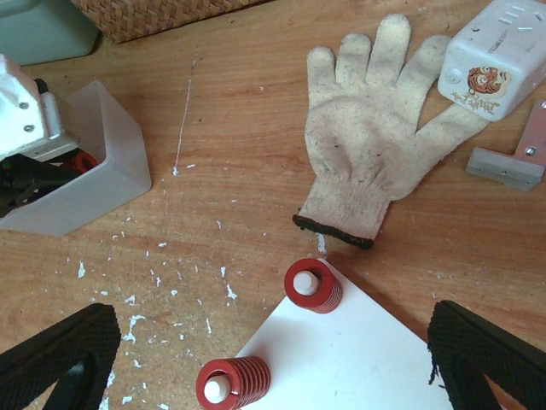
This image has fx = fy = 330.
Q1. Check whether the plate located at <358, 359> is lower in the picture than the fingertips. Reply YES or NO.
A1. YES.

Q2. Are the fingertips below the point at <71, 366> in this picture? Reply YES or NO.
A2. NO.

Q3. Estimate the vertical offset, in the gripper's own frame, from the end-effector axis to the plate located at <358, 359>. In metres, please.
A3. down by 0.120

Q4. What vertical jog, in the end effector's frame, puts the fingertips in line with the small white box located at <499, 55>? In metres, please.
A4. up by 0.062

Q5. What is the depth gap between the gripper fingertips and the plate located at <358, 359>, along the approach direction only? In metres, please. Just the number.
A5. 0.081

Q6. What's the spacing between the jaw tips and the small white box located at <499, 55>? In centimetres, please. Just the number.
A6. 23.0

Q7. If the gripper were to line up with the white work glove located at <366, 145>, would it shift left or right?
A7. right

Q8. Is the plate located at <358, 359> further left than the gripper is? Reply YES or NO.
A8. NO.

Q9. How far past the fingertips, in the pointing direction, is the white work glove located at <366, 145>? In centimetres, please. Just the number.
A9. 20.2

